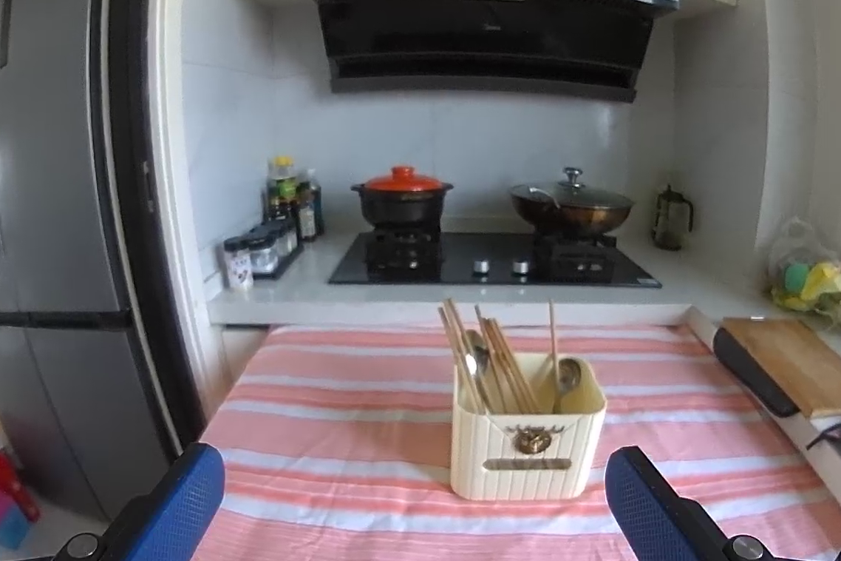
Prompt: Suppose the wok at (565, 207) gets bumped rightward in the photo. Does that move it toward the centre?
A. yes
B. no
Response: B

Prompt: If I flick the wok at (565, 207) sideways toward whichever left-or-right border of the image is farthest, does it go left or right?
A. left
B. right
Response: A

